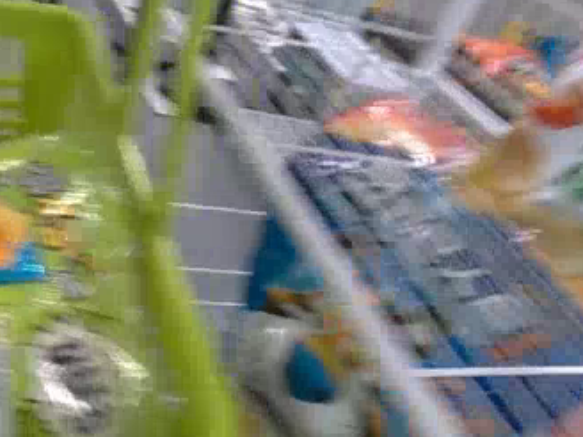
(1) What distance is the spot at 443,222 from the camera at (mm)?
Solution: About 467 mm.
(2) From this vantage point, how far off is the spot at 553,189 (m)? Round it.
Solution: The spot at 553,189 sits about 0.39 m away.
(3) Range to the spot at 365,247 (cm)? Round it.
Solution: Depth: 49 cm.
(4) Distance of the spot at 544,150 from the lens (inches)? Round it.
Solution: Approximately 16 in.
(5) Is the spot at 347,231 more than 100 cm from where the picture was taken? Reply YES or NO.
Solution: NO
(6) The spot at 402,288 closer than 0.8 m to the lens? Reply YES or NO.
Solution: YES
